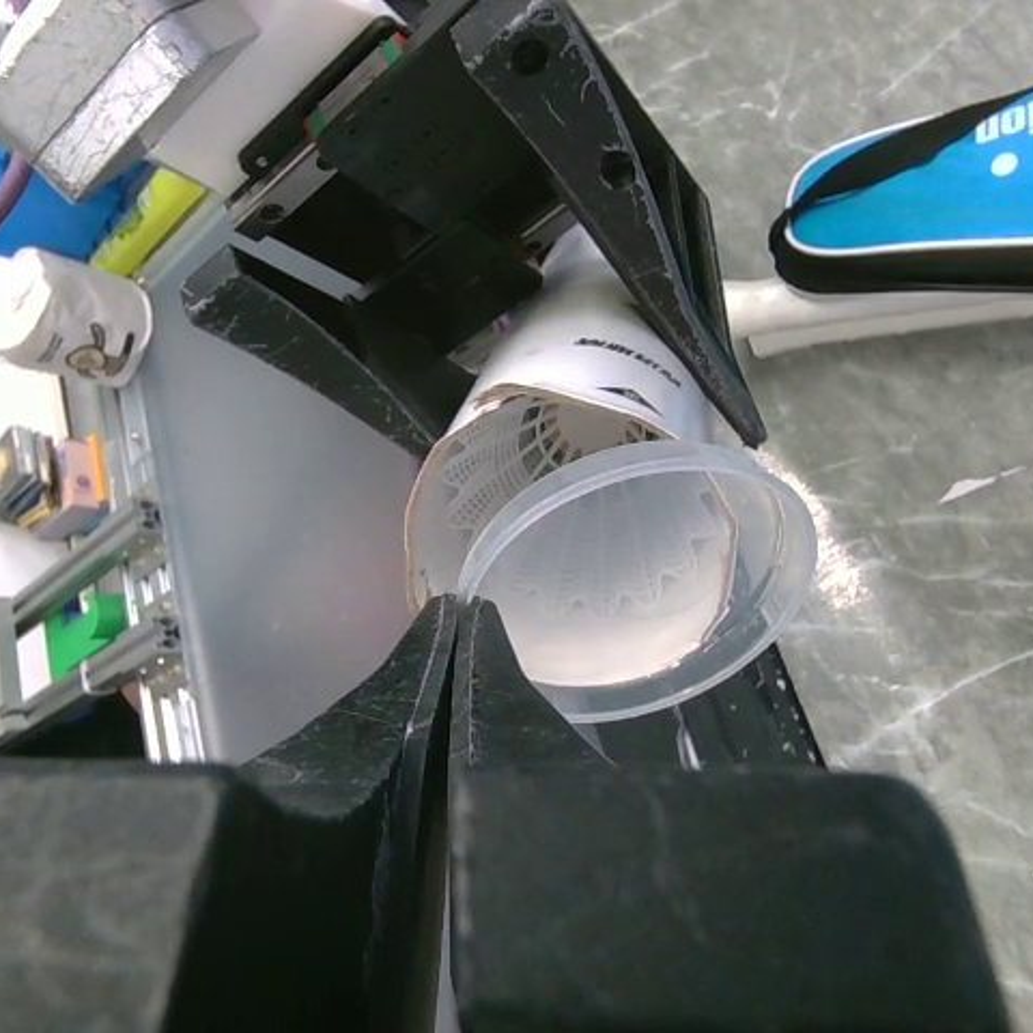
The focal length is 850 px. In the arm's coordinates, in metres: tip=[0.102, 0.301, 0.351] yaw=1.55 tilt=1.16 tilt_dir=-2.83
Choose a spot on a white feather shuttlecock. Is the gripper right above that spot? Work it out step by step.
White feather shuttlecock: pixel (487, 459)
Where the gripper would land: (583, 624)
Gap right in the picture ≈ -0.013 m
Gap up in the picture ≈ 0.035 m
Picture right, in the arm's axes = (cos(yaw), sin(yaw)) = (cos(1.55), sin(1.55)) = (0.021, 1.000)
Picture up, in the arm's axes = (-sin(yaw), cos(yaw)) = (-1.000, 0.021)
Move = gap right × picture right + gap up × picture up = -0.013 × (0.021, 1.000) + 0.035 × (-1.000, 0.021) = (-0.035, -0.012) m
Target = tip + move = (0.102, 0.301) + (-0.035, -0.012) = (0.067, 0.289) m
Length of the move = √((-0.035)² + (-0.012)²) = 0.037 m
Lined up (within 0.02 m)? 0.037 ≥ 0.02, so no
